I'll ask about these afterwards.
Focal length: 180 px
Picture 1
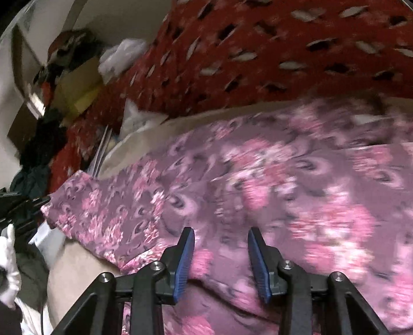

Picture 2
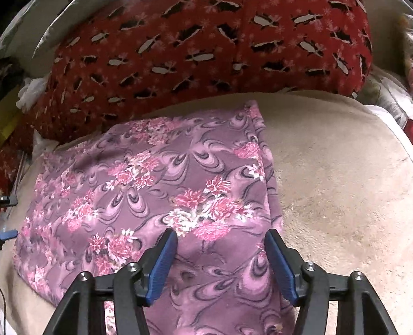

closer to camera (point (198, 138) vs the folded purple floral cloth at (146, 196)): the folded purple floral cloth at (146, 196)
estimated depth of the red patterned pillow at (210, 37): 0.25 m
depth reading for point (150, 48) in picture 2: 0.27 m
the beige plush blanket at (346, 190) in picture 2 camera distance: 0.13 m
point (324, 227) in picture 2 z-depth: 0.12 m
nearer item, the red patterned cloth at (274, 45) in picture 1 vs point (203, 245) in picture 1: point (203, 245) in picture 1
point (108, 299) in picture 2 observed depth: 0.06 m
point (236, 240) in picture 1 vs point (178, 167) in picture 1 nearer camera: point (236, 240) in picture 1
